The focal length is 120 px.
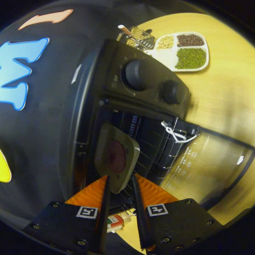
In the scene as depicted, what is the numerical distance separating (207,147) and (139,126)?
0.144 metres

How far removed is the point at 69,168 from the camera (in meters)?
0.096

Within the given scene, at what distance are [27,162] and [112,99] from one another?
1.581 ft

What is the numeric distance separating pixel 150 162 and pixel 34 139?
0.401 meters

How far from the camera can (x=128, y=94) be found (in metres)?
0.101

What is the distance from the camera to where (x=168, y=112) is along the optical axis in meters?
0.152

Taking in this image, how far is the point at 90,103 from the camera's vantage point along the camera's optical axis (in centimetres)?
8.4

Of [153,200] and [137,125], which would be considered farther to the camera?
[137,125]

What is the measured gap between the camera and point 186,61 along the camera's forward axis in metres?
0.175

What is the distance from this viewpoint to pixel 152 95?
0.396ft

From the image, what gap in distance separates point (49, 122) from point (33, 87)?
0.158 meters

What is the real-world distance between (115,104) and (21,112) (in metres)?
0.384

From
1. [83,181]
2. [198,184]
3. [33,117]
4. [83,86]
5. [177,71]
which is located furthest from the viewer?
[33,117]

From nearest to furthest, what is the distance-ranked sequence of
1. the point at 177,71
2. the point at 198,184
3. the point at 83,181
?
1. the point at 83,181
2. the point at 198,184
3. the point at 177,71

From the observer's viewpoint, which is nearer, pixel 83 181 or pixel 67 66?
pixel 83 181

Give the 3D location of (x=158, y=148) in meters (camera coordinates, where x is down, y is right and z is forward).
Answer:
(0.035, 0.047, 0.167)

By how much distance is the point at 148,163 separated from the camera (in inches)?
6.96

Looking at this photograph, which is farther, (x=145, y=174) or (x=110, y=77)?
(x=145, y=174)

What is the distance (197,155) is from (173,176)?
0.228ft

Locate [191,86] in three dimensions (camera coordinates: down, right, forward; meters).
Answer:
(-0.092, 0.129, 0.185)

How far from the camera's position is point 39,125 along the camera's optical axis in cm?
30.9

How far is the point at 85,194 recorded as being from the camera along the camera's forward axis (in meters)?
0.091

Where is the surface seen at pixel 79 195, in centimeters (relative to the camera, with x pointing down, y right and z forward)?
(7.9, -4.7, 8.8)
